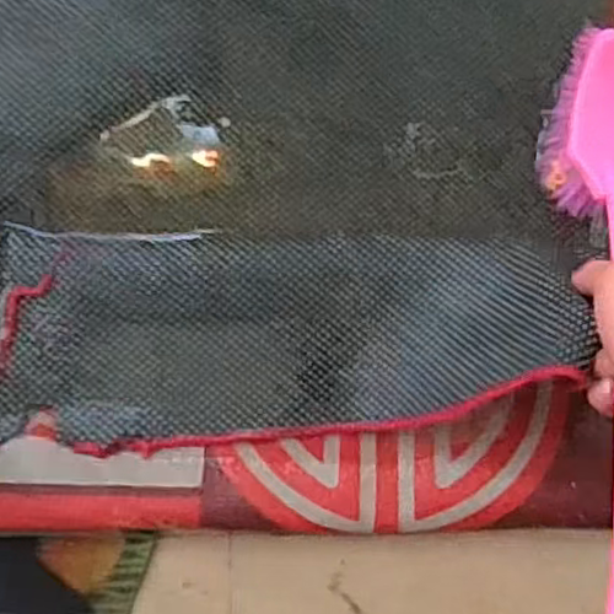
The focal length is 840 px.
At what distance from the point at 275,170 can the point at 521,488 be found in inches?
9.89

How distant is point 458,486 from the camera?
20.04 inches

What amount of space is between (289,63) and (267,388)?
20.7 centimetres

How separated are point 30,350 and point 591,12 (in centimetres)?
41.9

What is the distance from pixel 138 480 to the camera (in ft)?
1.67

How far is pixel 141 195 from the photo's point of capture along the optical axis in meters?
0.53

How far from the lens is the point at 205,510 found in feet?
1.65

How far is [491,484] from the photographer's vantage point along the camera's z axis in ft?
1.67

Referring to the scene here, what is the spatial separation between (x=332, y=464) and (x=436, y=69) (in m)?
0.26

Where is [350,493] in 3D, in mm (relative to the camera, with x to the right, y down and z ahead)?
(27, 113, 510)

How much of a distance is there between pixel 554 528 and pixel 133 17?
41.0cm

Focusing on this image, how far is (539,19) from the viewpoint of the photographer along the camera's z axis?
1.794ft

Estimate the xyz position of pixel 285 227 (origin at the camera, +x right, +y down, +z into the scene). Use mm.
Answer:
(-12, -49, 534)

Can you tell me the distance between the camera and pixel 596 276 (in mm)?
420

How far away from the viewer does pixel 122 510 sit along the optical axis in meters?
0.50

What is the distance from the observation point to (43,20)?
0.54m

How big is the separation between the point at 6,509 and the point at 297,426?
0.566ft

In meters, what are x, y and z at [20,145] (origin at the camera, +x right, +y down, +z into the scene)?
(-0.169, -0.096, 0.527)
